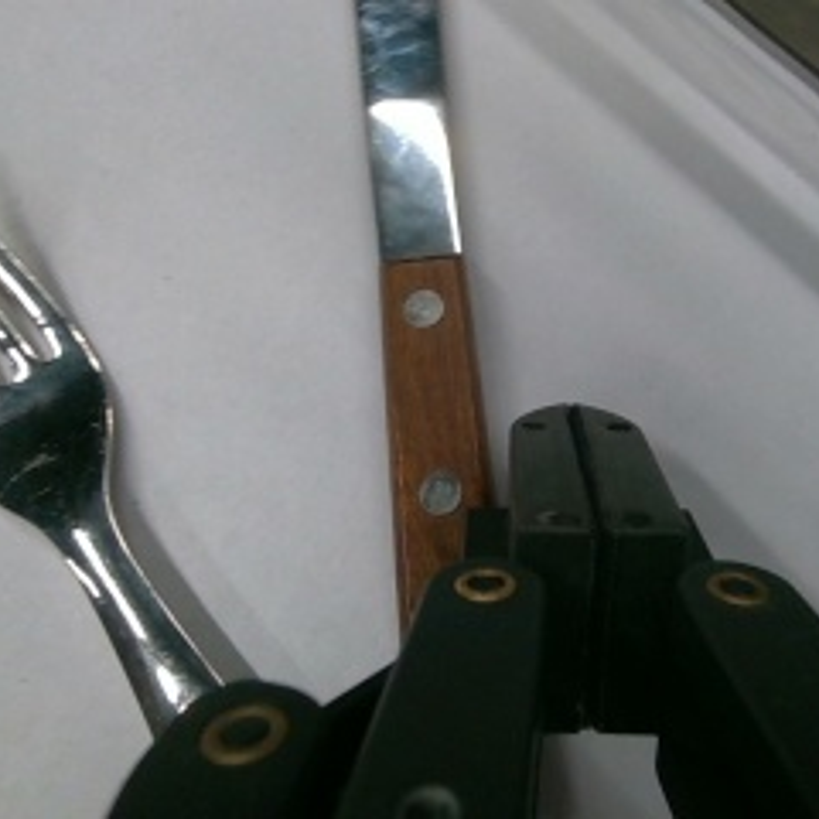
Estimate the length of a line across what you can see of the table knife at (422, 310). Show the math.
True size ≈ 1.3 cm
Edges: (385, 313), (470, 307)
Size in pixels = √((470 − 385)² + (313 − 307)²) = 85 px
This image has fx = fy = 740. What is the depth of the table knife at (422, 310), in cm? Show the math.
Depth = focal length × true size / size in pixels = 740 × 1.3 / 85 = 11.3 cm
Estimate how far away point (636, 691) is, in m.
0.08
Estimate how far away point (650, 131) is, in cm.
12.6
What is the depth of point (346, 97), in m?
0.12
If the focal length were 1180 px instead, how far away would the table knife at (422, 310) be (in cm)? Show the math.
Depth = focal length × true size / size in pixels = 1180 × 1.3 / 85 = 18.0 cm
